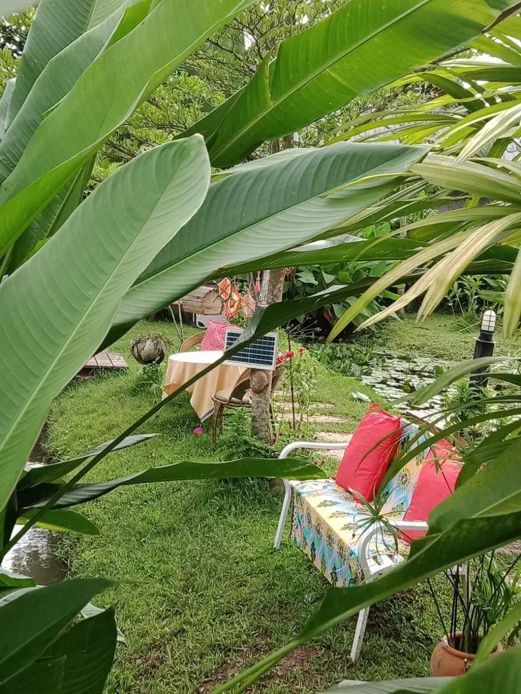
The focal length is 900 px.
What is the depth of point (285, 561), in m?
4.293
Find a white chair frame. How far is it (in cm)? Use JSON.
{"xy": [362, 541], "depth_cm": 355.7}
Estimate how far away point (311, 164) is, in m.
1.945
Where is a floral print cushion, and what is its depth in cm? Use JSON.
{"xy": [349, 520], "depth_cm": 394.8}
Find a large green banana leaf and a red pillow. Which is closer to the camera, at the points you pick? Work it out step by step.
Large green banana leaf: pixel (267, 217), depth ≈ 192.5 cm
Red pillow: pixel (432, 485), depth ≈ 382.6 cm
Depths: 192.5 < 382.6
Answer: large green banana leaf
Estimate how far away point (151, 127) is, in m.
5.032
